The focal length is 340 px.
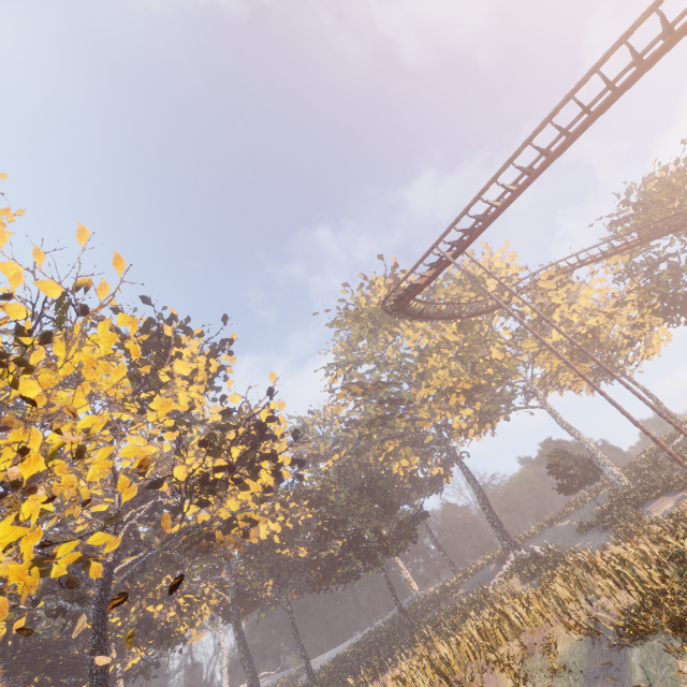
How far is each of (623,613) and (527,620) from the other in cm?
676

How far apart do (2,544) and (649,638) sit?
52.0ft

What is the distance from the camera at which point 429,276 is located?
68.0 feet

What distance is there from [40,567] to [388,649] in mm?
38019

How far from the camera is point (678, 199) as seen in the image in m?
31.3

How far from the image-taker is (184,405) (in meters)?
19.5

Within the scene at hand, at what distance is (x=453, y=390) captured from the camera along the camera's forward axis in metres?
39.1

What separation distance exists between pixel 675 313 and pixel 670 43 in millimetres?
28904

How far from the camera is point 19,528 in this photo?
671 cm

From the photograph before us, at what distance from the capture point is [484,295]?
4262cm

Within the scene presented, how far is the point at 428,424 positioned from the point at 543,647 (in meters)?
30.0

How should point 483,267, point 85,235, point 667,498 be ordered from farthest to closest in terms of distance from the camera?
point 667,498
point 483,267
point 85,235

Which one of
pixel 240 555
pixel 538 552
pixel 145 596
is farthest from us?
pixel 240 555

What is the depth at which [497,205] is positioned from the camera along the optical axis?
1639cm

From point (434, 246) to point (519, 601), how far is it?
63.4 ft

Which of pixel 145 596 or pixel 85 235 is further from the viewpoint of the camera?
pixel 145 596

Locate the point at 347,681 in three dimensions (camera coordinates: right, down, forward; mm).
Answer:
(359, 32218, 32781)

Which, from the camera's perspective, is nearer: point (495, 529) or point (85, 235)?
point (85, 235)

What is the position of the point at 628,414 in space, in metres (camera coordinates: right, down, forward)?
(9.62, 2.41, 11.59)

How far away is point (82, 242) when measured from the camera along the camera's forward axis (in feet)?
27.7

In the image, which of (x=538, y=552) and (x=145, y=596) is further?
(x=145, y=596)

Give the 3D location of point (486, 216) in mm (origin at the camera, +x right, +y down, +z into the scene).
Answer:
(7314, -6492, 17531)

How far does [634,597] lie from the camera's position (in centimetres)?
1141
